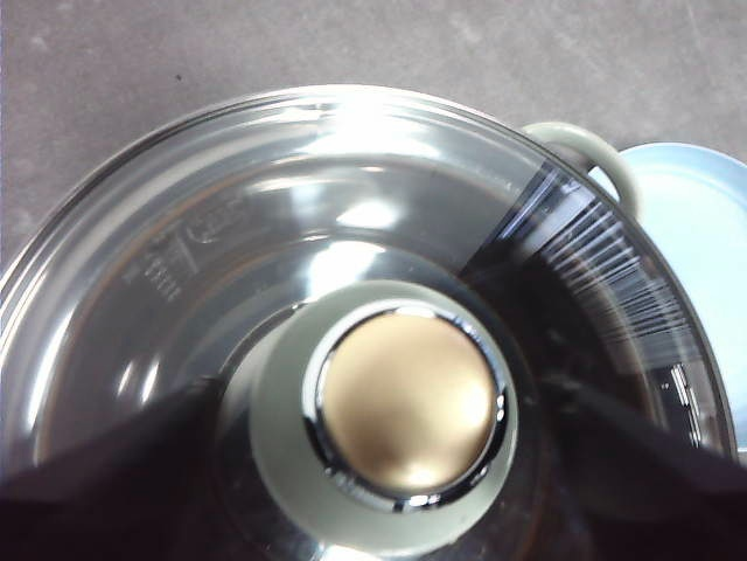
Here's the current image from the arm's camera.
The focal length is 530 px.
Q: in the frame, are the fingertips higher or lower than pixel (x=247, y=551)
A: higher
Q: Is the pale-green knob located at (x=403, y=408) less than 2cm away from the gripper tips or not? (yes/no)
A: no
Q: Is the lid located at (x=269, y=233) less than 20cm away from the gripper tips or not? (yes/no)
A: yes
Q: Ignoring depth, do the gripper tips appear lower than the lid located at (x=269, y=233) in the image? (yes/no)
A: yes
